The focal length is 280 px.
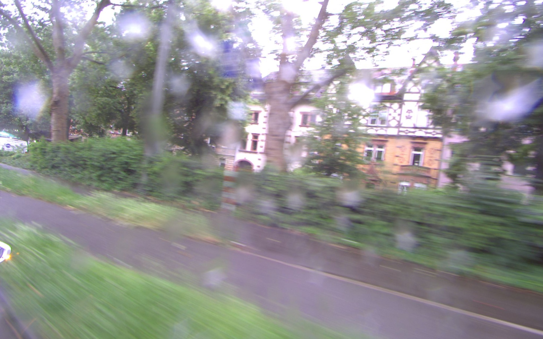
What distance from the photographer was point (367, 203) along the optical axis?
598 centimetres

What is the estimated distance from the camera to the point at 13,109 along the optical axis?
35.0 m

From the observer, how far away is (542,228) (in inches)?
179

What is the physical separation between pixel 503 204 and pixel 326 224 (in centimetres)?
327

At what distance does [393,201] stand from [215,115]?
680 inches

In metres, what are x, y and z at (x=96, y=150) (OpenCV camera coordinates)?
(-7.09, -1.04, 11.23)

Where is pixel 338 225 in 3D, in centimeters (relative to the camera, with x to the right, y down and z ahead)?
(150, 105, 633)

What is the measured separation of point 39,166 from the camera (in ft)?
45.4

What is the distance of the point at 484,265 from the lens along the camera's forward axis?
15.8 ft

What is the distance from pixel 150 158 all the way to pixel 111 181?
2103mm

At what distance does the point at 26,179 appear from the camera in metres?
8.53

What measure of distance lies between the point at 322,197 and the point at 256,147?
30.7m

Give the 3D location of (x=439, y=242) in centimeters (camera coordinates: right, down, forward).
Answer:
(310, 117, 517)

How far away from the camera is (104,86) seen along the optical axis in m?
25.1

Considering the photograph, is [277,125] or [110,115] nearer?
[277,125]

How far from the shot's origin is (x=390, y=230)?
5606mm

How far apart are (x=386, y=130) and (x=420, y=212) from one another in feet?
85.7

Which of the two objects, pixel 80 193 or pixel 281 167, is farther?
pixel 80 193

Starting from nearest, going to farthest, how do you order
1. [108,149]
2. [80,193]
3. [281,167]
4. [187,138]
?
[281,167], [80,193], [108,149], [187,138]

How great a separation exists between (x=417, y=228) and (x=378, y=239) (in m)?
1.02

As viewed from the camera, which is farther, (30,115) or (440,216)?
(30,115)

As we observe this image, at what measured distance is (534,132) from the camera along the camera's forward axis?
16412 millimetres

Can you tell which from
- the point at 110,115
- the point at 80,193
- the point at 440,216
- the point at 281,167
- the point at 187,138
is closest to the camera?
the point at 440,216
